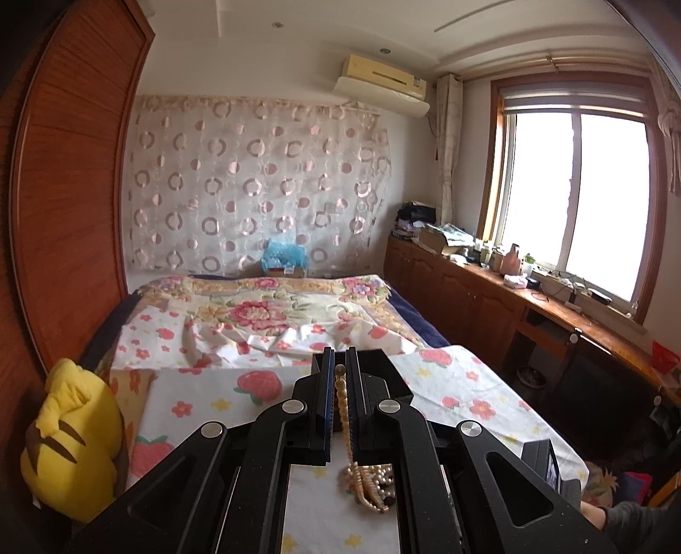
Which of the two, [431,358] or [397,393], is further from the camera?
[431,358]

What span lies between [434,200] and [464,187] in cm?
34.6

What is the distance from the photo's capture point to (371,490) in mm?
243

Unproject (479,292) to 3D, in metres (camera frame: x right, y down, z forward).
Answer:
(0.880, 0.019, 1.495)

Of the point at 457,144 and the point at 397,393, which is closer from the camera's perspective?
the point at 397,393

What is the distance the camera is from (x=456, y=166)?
2021 mm

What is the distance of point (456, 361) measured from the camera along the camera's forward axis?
0.544m

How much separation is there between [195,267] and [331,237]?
47.61 inches

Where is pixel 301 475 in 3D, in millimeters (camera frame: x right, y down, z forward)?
(-48, 232, 266)

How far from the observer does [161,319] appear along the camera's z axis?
903 millimetres

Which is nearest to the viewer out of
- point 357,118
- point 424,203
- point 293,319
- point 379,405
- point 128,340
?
point 379,405

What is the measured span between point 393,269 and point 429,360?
192.4cm

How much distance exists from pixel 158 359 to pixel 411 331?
1079mm

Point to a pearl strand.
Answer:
(343, 409)

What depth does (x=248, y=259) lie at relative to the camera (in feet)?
6.897

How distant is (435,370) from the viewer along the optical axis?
51.0 cm

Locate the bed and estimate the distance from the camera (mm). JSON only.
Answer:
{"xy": [468, 384], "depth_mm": 468}

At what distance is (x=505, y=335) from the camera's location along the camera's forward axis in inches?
51.39

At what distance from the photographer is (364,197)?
220.3 centimetres
